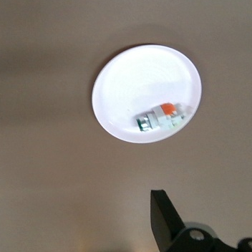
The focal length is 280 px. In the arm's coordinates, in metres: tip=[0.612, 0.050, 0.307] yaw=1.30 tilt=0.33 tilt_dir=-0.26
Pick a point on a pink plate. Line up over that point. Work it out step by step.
Pink plate: at (135, 83)
Going straight down, the gripper lands at: (77, 48)
Gap right in the image ≈ 0.097 m
Gap up in the image ≈ -0.062 m
Image right, in the arm's axes = (cos(yaw), sin(yaw)) = (cos(1.30), sin(1.30)) = (0.267, 0.964)
Image up, in the arm's axes = (-sin(yaw), cos(yaw)) = (-0.964, 0.267)
Move = gap right × image right + gap up × image up = 0.097 × (0.267, 0.964) + (-0.062) × (-0.964, 0.267) = (0.086, 0.077) m
Goal = tip + move = (0.612, 0.050) + (0.086, 0.077) = (0.698, 0.127) m
Distance to move = √(0.086² + 0.077²) = 0.115 m
Lined up already (within 0.02 m)? 0.115 ≥ 0.02, so no
